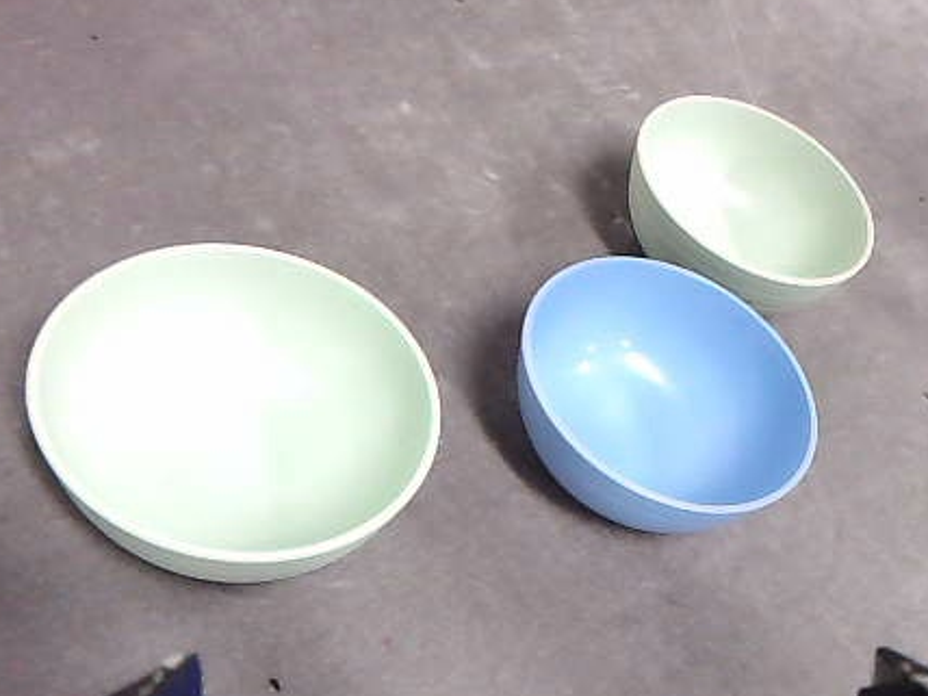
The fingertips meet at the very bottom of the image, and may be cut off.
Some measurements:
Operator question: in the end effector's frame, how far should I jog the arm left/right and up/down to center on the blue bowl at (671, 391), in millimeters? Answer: You'd move 65 mm right and 52 mm down.
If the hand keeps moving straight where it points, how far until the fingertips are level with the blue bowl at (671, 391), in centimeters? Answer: Looks like 35.0 cm.
